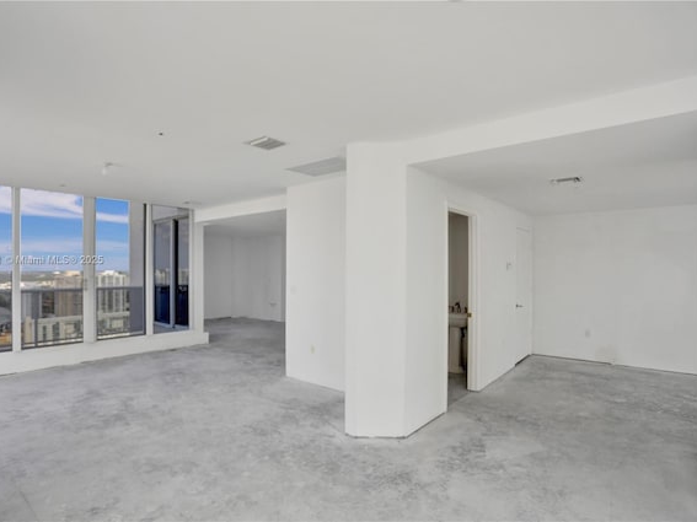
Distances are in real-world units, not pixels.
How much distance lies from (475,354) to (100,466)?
3805mm

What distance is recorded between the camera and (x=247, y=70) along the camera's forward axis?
7.33 ft

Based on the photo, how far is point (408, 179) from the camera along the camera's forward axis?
350 centimetres

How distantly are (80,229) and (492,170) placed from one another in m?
5.98

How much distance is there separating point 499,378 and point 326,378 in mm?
2251

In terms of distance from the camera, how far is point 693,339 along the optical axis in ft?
18.5

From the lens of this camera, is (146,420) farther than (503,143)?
Yes

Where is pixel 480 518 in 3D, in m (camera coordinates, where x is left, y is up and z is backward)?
(-0.75, -1.48, -2.35)

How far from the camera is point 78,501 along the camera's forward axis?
8.10 feet

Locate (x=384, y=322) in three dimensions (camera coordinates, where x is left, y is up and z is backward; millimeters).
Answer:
(-304, -525, -3488)

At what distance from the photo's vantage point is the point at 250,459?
3008 mm

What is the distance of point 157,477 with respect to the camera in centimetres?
276

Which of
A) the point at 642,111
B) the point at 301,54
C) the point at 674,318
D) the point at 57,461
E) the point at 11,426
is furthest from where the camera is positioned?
the point at 674,318

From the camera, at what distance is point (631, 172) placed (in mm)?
3985

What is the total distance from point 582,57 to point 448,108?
33.8 inches

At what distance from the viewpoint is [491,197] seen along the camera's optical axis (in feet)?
16.7

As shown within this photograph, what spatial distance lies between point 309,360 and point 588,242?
15.4 ft

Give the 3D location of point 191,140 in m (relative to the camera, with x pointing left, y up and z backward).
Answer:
(1.35, 1.04, -3.47)

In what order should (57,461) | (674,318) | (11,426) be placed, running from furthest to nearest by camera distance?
1. (674,318)
2. (11,426)
3. (57,461)

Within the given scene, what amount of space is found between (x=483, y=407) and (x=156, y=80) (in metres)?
4.05

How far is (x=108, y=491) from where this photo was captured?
8.45ft

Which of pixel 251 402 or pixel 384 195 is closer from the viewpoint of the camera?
pixel 384 195

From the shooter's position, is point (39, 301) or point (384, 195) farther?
point (39, 301)
